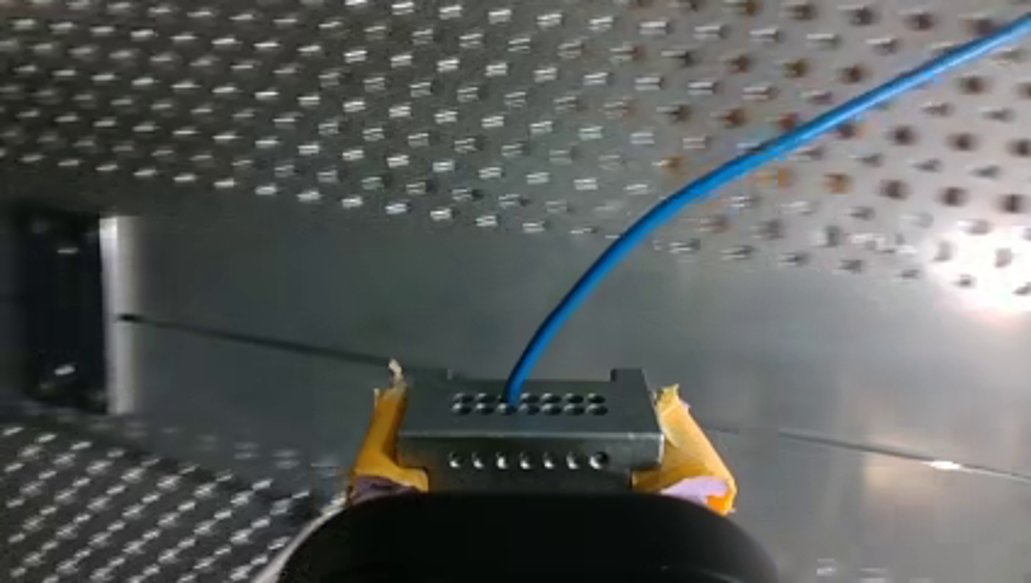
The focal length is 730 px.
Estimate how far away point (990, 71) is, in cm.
25.7
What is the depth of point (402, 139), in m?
0.304
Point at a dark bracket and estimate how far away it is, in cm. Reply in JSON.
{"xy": [59, 236], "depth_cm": 34.2}
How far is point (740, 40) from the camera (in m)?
0.271
